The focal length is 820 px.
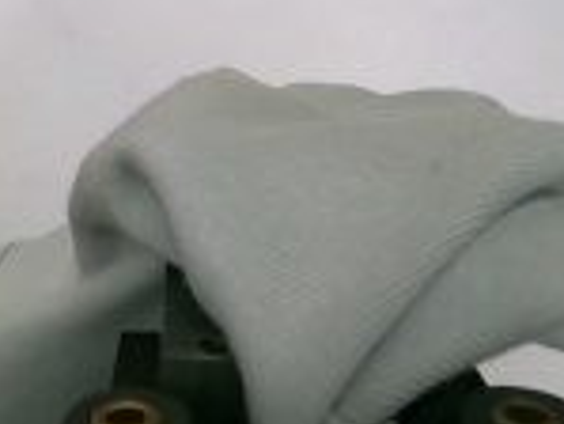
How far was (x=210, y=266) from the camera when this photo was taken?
0.083m

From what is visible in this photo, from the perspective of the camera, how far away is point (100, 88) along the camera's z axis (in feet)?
1.439

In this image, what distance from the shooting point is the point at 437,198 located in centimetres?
8.4

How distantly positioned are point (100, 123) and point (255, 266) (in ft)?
1.211

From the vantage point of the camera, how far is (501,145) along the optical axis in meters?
0.087

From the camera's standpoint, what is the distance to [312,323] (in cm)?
8.0

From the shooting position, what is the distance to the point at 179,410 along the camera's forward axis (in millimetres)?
74

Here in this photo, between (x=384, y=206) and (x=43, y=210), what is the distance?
36.6 centimetres

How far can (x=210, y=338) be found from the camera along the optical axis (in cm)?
8.5

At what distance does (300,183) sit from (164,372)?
2.4cm

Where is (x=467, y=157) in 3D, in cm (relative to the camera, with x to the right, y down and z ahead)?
(1.9, -0.6, 8.7)

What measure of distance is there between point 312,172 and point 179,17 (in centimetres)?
38.1

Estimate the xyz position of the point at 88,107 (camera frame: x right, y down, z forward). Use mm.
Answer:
(-105, -56, 436)

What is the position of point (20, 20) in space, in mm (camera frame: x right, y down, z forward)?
(-144, -105, 443)

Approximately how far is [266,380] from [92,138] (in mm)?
373

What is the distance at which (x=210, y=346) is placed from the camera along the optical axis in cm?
8.5

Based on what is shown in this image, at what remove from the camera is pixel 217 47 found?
446 millimetres
